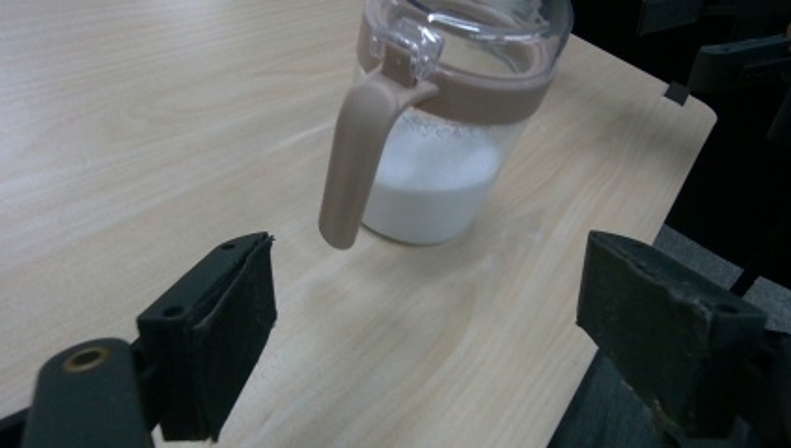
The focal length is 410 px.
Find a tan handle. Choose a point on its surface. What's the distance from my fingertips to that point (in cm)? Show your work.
Where the fingertips would meet: at (432, 247), depth ≈ 11.2 cm
Tan handle: at (388, 90), depth ≈ 12.5 cm
Forward = object depth - fingertip depth = 12.5 - 11.2 = 1.3 cm
Right of the fingertips ≈ -1.2 cm
Down from the fingertips ≈ -4.8 cm
Total distance = sqrt(forward^2 + right^2 + down^2) = sqrt(1.3^2 + (-1.2)^2 + (-4.8)^2) = 5.1 cm
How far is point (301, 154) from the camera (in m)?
0.23
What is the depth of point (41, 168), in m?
0.18
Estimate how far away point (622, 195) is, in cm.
26.3
